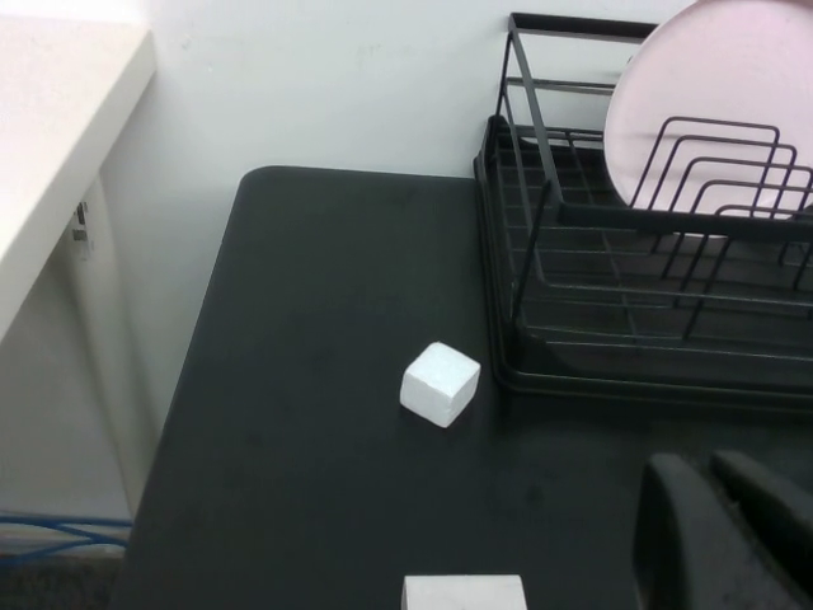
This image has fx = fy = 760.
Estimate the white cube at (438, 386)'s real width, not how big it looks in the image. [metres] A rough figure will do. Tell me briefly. Around 0.05 m, I'd say.
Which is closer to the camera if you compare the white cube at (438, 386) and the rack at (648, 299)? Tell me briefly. It's the white cube.
